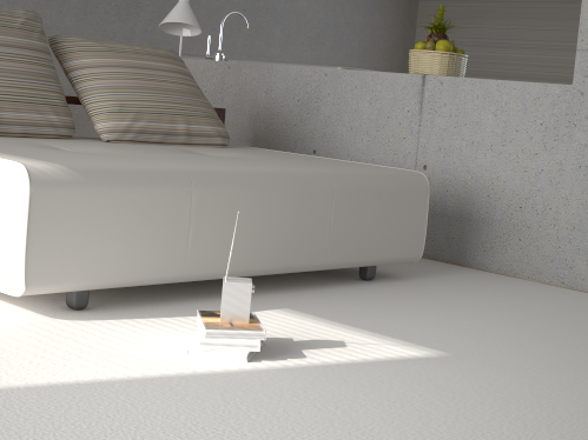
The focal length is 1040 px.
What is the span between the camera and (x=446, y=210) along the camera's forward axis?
5646mm

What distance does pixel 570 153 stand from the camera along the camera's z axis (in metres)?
5.09

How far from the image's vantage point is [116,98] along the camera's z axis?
16.9ft

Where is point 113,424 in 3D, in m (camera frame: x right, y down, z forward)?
(-0.43, 0.49, 2.55)

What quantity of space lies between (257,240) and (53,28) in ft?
14.4

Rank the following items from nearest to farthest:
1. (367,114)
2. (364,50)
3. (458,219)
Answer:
(458,219), (367,114), (364,50)

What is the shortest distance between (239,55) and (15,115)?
15.3 feet

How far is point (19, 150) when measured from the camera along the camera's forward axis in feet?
13.3

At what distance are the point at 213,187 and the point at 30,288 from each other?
32.2 inches

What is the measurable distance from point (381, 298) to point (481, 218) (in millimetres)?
1256

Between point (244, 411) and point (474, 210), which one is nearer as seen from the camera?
point (244, 411)

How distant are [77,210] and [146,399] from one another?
1021 mm

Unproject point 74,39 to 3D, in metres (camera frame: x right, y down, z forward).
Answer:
(-1.09, -0.91, 5.34)

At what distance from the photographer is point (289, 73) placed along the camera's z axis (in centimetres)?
648

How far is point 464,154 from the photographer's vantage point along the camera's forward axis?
555 centimetres

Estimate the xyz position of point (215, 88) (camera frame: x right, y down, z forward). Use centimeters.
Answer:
(-52, -87, 697)

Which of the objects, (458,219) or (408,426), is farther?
(458,219)

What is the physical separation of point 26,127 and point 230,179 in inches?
49.3

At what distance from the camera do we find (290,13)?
9618 mm

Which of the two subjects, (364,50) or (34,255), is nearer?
(34,255)

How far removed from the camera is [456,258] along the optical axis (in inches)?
221

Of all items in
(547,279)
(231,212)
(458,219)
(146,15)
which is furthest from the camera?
(146,15)

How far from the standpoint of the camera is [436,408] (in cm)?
286
